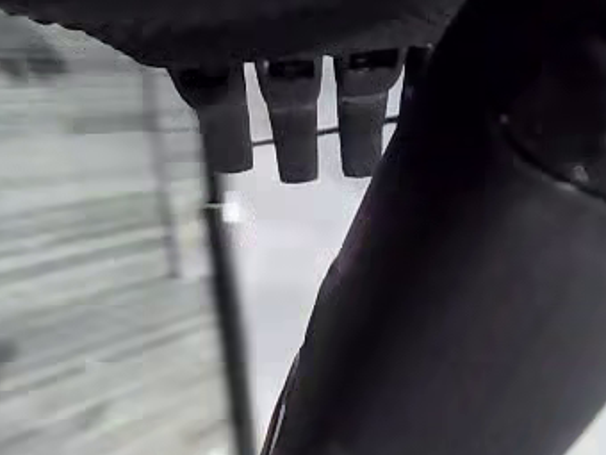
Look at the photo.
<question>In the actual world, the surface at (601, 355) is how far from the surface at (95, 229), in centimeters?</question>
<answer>around 65.0 centimeters</answer>
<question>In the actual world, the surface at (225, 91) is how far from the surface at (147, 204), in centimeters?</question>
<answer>around 56.0 centimeters</answer>
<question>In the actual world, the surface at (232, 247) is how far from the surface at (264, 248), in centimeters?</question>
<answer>around 4.7 centimeters</answer>
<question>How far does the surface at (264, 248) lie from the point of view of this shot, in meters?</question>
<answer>around 0.759 meters</answer>
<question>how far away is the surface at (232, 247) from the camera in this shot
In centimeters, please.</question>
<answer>around 77.0 centimeters</answer>
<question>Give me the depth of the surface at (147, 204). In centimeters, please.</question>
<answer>around 68.1 centimeters</answer>
